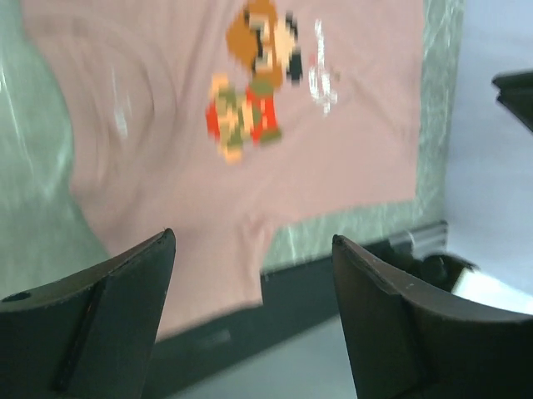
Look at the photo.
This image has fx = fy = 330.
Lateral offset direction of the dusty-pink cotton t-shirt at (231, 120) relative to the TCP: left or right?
Left.

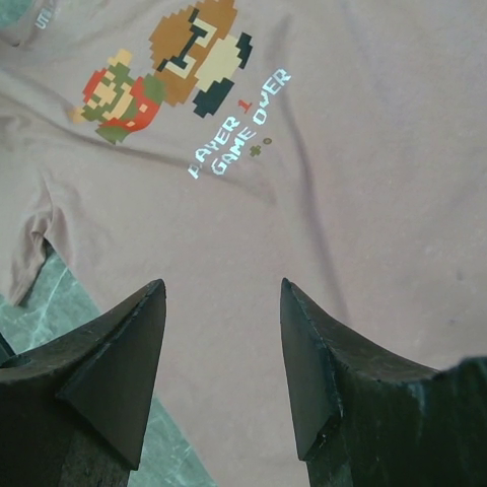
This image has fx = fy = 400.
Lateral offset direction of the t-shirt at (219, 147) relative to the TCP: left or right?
Left.

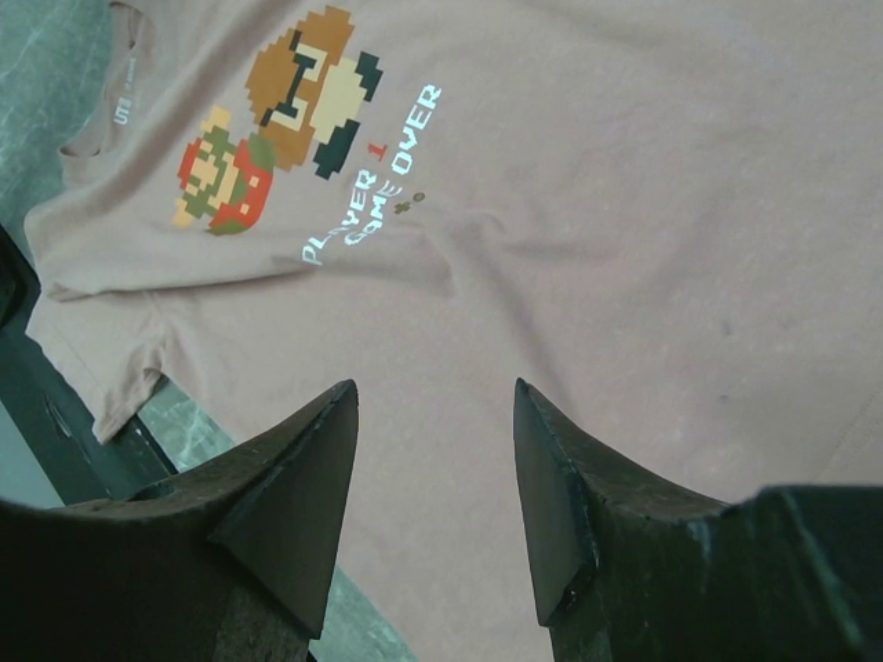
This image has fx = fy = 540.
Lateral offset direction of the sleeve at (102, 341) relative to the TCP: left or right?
Left.

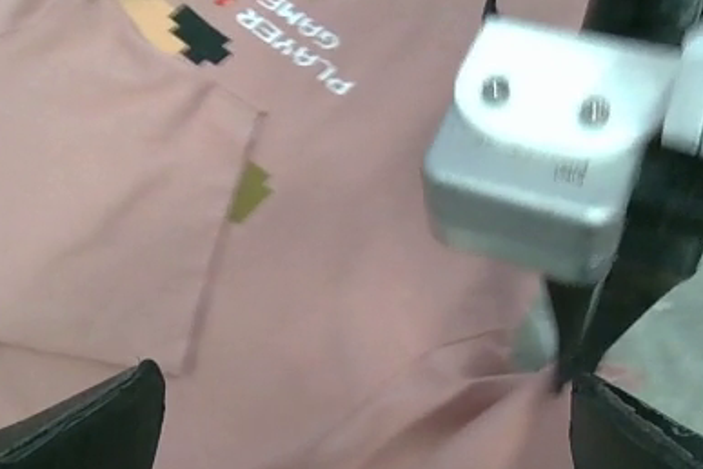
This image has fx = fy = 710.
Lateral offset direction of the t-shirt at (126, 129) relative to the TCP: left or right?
Left.

